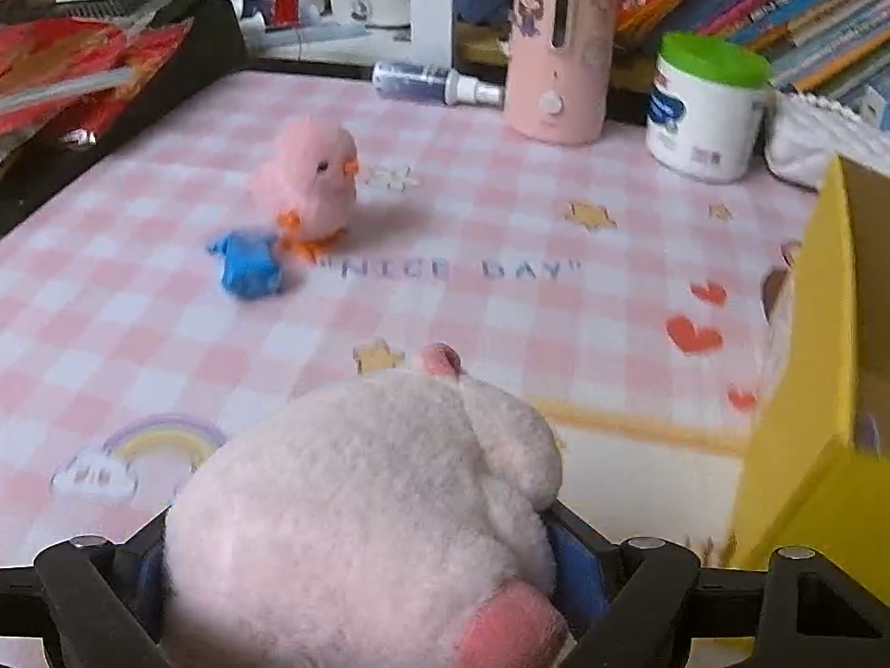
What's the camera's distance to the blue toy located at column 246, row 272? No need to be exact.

Approximately 38cm

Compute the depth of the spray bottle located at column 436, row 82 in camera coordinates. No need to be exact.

Approximately 58cm

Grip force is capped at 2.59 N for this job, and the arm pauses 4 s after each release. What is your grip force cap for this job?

My grip force is capped at 2.59 N.

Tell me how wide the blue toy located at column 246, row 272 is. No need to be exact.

Approximately 3cm

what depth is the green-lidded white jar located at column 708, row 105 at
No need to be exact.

Approximately 46cm

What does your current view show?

A gripper holds a pale plush toy over a pink checked tabletop, with a toy chick, a small blue object, a yellow box and several containers around it.

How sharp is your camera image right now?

It is somewhat soft and grainy, though the main objects are still easy to make out.

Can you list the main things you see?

plush toys, small blue object, pink container, white jar, small bottle, yellow box, books

